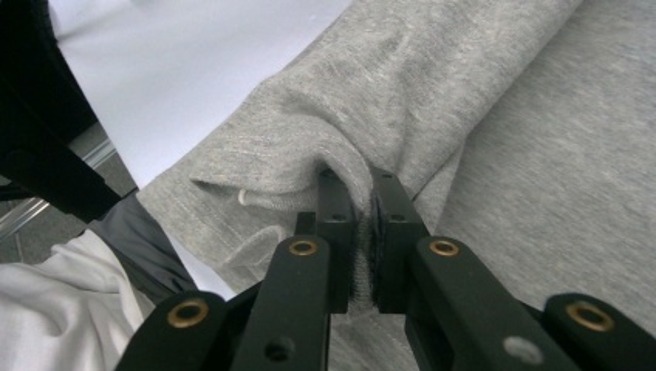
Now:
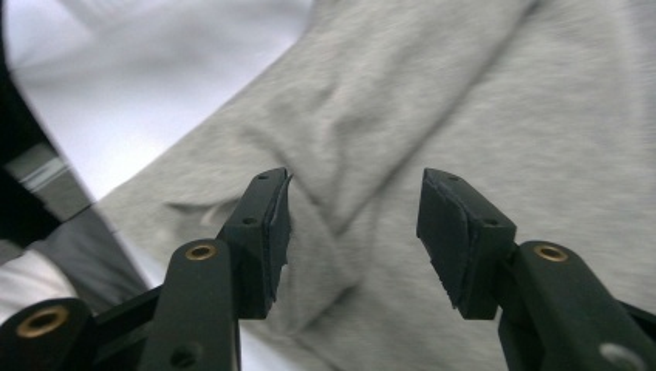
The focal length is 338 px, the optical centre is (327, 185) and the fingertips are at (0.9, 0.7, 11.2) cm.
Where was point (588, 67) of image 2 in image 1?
out of view
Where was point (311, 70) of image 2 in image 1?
[372, 21]
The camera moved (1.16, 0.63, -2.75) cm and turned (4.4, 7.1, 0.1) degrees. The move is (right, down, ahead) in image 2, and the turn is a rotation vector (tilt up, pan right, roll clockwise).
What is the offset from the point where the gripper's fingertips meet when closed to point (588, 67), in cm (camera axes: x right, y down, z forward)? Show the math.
Same point in image 1: out of view, so can't triangulate
Estimated depth ~ 19.0 cm
Right of the camera ~ 14.9 cm
Down from the camera ~ -6.7 cm
From the fingertips = (right, down, depth) - fingertips = (14.9, -6.7, 19.0) - (0.9, 0.7, 11.2) = (14.0, -7.4, 7.8) cm
Between the fingers? no
